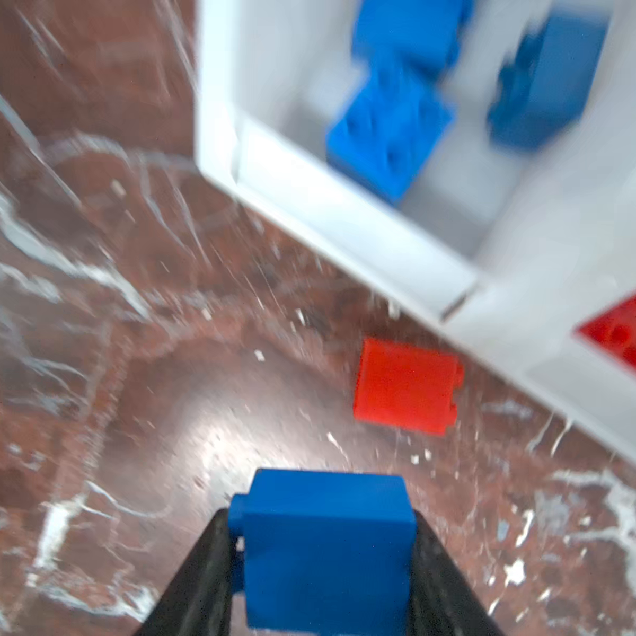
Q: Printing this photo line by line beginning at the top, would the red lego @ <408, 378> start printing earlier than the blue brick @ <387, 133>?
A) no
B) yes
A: A
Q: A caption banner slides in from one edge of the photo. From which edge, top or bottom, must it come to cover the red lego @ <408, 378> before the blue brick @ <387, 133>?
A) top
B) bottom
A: B
